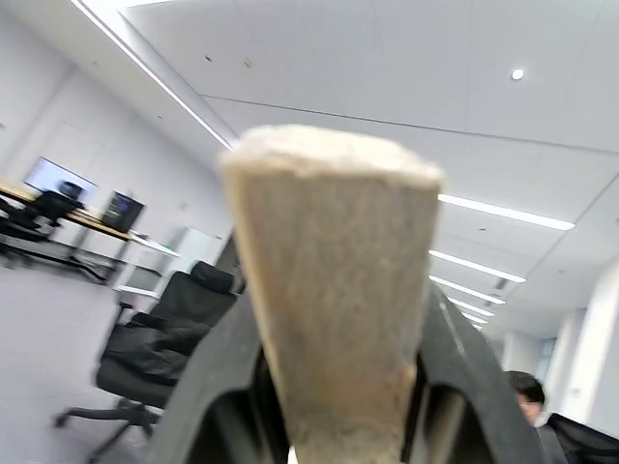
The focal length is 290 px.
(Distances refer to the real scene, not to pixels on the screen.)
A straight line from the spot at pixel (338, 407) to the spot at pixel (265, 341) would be 2.0 cm long.
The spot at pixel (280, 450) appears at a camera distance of 6.2 cm.
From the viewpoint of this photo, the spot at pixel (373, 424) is 6.2 cm away.
